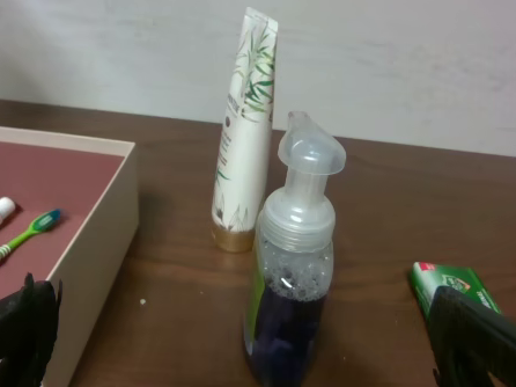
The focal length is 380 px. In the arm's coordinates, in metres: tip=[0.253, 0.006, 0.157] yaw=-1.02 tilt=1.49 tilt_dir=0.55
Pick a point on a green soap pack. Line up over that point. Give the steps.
Green soap pack: pixel (432, 276)
Going straight down, the gripper lands: below the image
Gap right in the image ≈ 0.169 m
Gap up in the image ≈ 0.174 m
Image right, in the arm's axes = (cos(yaw), sin(yaw)) = (cos(-1.02), sin(-1.02)) = (0.523, -0.852)
Image up, in the arm's axes = (-sin(yaw), cos(yaw)) = (0.852, 0.523)
Move = gap right × image right + gap up × image up = 0.169 × (0.523, -0.852) + 0.174 × (0.852, 0.523) = (0.237, -0.053) m
Goal = tip + move = (0.253, 0.006) + (0.237, -0.053) = (0.490, -0.047) m
Distance to move = √(0.237² + (-0.053)²) = 0.243 m
Lined up to begin with (within 0.02 m)? 0.243 ≥ 0.02, so no
